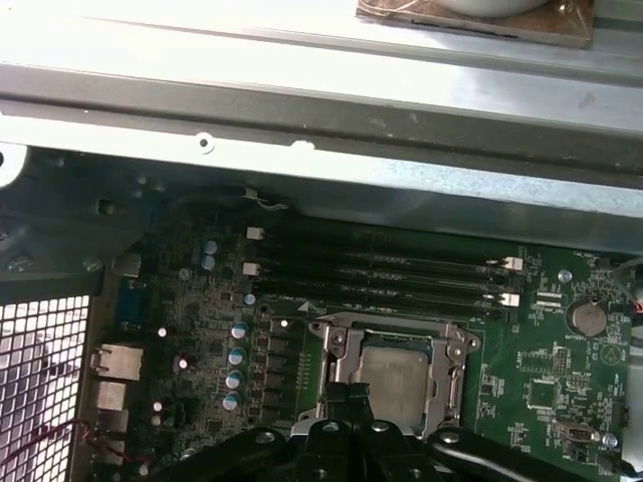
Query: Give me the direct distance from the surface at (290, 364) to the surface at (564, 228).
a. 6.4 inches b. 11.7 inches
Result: a
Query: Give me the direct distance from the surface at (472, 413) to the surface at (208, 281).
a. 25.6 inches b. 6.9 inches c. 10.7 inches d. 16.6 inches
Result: b
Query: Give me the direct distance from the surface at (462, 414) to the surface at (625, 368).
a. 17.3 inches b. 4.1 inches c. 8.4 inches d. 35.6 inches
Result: b
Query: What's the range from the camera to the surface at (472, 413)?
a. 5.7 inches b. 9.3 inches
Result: b
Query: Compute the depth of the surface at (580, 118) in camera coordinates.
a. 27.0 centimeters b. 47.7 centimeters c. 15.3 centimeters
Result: a
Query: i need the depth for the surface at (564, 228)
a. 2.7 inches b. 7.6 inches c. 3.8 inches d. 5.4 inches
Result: b
